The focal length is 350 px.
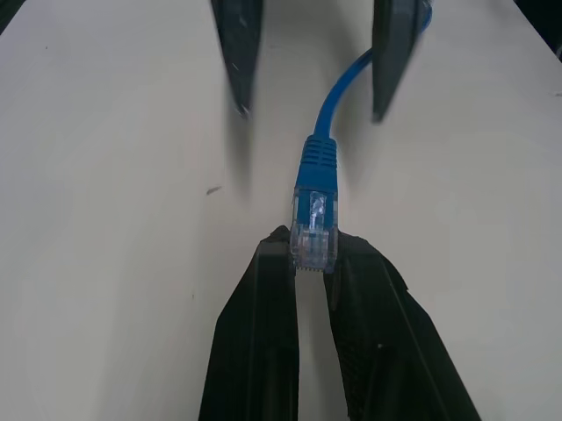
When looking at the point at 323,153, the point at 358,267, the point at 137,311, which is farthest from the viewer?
the point at 137,311

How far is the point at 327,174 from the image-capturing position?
0.301 feet

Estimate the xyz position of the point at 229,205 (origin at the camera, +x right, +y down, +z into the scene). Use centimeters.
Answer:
(-2.1, -0.3, 14.1)

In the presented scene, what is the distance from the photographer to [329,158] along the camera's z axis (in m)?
0.096

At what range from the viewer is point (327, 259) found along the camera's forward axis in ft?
0.260

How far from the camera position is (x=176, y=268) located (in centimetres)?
12.7

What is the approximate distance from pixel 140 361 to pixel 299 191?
0.077 meters

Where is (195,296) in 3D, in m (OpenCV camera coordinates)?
(-0.030, 0.029, 0.121)

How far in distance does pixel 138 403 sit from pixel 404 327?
3.41 inches

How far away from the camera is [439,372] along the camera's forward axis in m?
0.057

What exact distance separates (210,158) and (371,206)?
0.074 meters

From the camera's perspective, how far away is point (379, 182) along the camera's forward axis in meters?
0.139

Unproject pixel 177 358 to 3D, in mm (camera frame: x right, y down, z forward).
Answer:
(-33, 47, 110)

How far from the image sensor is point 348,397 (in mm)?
71

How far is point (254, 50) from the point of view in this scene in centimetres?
11.0

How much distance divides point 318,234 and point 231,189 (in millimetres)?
72

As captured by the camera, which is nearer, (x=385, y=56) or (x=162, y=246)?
(x=385, y=56)

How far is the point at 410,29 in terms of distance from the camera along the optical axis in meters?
0.099

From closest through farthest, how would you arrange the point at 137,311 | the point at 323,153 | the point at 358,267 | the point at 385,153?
the point at 358,267, the point at 323,153, the point at 137,311, the point at 385,153

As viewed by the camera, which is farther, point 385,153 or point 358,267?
point 385,153

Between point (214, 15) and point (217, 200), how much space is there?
6.8 cm

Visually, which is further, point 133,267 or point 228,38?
point 133,267
